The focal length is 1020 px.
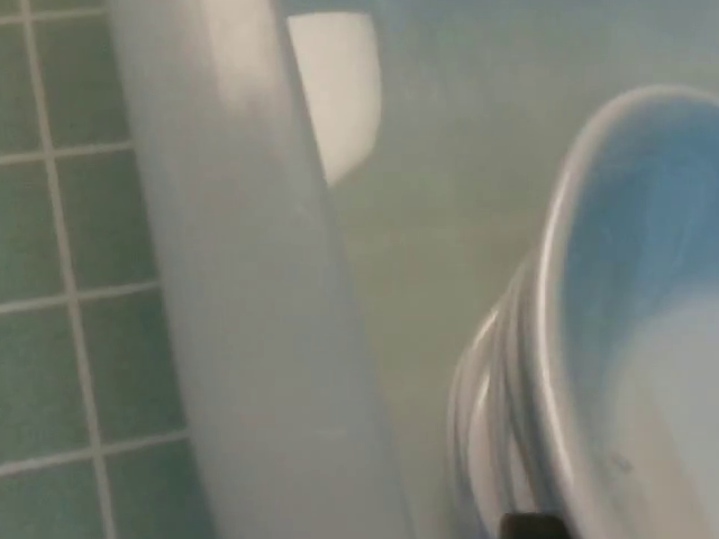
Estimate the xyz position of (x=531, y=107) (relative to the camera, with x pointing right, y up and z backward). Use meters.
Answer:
(0.058, 0.055, -0.345)

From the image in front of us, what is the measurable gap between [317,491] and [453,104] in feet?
0.688

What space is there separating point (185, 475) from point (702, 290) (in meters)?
0.162

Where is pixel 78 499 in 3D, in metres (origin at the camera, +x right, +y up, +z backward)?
(-0.079, -0.065, -0.291)

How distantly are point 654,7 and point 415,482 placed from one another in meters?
0.193

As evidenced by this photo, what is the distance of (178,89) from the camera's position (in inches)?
6.94

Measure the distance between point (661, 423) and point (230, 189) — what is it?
9.0 centimetres

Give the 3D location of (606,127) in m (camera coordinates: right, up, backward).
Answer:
(0.044, 0.025, -0.179)

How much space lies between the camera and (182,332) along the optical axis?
0.163 metres

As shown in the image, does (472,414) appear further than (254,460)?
Yes

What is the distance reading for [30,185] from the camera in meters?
0.318

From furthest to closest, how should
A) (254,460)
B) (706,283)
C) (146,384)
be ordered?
(146,384)
(706,283)
(254,460)

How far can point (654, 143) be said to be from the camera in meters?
0.186

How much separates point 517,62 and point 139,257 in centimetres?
14.2

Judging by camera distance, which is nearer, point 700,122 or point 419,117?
point 700,122

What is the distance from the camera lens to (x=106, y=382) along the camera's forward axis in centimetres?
30.1

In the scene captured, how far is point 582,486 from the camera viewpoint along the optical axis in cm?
16.7

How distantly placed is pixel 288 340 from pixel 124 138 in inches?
7.15

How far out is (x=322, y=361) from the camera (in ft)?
0.533

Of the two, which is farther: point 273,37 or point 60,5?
point 60,5

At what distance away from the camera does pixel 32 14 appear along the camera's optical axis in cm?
33.7

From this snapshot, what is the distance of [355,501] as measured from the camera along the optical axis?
156 mm

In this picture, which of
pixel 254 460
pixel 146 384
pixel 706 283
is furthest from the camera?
pixel 146 384
